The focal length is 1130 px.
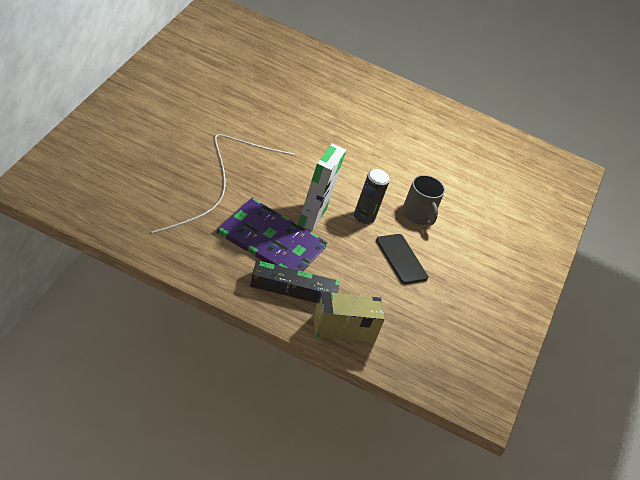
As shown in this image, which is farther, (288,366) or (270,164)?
(288,366)

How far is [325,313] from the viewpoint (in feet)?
7.63

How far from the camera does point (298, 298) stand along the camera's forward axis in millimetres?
2442

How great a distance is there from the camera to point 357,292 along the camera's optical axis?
2500 mm

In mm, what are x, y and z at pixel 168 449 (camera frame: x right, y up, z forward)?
(-379, -524, 2826)

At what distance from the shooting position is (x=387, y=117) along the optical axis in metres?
2.99

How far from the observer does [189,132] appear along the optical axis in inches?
108.42

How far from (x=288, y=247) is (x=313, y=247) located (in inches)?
2.33

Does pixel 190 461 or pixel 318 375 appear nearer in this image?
pixel 190 461

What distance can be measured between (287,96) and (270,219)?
1.635 ft

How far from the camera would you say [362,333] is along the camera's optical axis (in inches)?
93.70

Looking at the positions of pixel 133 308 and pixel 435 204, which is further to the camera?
pixel 133 308

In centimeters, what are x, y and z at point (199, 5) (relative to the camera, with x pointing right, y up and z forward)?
(-33.7, 65.6, 315.8)

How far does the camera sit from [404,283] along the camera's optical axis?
2.55m

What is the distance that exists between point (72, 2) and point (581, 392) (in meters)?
1.84

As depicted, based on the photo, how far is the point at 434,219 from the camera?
2658mm

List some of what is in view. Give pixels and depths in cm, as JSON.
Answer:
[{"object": "box", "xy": [291, 282], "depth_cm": 241.9}]

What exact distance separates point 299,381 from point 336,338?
0.73 meters
